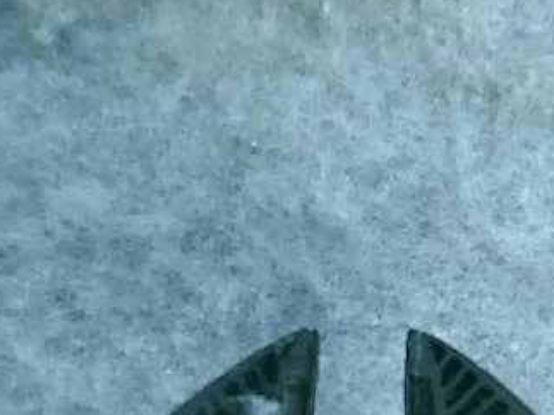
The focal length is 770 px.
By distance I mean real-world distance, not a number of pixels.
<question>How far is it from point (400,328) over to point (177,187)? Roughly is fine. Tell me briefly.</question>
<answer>4 cm or so.</answer>
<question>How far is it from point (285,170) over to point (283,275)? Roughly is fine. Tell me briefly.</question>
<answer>2 cm or so.</answer>
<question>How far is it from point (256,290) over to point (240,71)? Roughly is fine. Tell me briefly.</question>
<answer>4 cm or so.</answer>
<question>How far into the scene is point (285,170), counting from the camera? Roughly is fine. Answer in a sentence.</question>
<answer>The camera is 13 cm from point (285,170).</answer>
